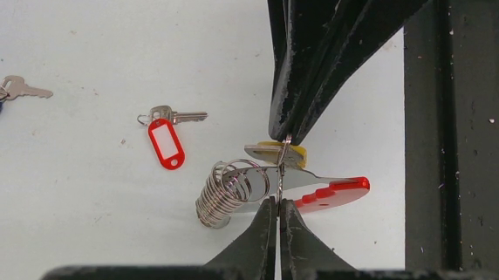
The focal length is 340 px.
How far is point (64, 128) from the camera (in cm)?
31.2
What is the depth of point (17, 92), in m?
0.322
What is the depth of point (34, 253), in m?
0.283
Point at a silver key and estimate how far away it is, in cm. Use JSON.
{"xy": [14, 85], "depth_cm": 32.5}
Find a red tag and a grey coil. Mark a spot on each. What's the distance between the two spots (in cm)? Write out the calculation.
Red tag: pixel (161, 133), depth ≈ 30.0 cm
Grey coil: pixel (222, 198), depth ≈ 17.2 cm
Offset across the image ≈ 8.8 cm
Depth offset = 30.0 − 17.2 = 12.8 cm
Distance = √(offset across the image² + depth offset²) = √(8.8² + 12.8²) = 15.5 cm
